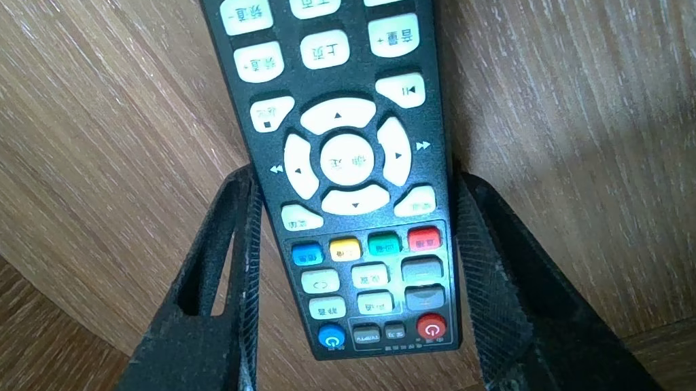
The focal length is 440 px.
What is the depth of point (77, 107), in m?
0.126
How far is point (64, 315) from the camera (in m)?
0.164
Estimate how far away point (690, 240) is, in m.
0.130
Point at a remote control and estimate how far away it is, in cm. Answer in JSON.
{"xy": [319, 10], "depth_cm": 8.0}
